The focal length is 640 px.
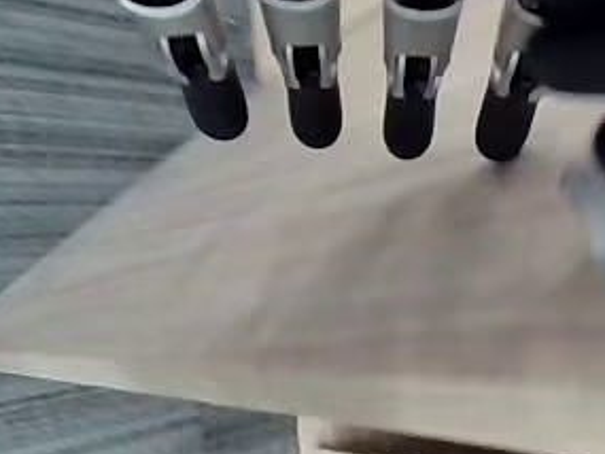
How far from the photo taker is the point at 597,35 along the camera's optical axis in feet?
0.142

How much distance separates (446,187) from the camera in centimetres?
14.4

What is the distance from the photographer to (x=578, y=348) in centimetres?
8.5

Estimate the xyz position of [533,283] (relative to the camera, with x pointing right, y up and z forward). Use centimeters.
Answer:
(3.8, -0.9, 10.1)

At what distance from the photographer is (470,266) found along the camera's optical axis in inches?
4.54

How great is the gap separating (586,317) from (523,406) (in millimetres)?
16

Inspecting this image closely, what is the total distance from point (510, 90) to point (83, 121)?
599mm

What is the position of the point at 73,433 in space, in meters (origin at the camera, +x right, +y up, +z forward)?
(-0.209, -0.192, 0.620)

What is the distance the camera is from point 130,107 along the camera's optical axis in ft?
2.273

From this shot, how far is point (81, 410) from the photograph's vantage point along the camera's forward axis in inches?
24.75

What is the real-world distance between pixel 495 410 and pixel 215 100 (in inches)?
3.65

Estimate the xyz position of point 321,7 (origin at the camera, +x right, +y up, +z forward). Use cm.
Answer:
(0.4, 3.7, 11.3)

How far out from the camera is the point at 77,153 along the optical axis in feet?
2.164

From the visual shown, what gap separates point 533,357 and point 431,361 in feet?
0.062

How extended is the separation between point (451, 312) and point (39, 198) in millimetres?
590

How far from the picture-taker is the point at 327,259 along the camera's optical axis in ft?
0.502

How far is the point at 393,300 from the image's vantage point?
0.122 m

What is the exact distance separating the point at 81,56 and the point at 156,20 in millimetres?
611
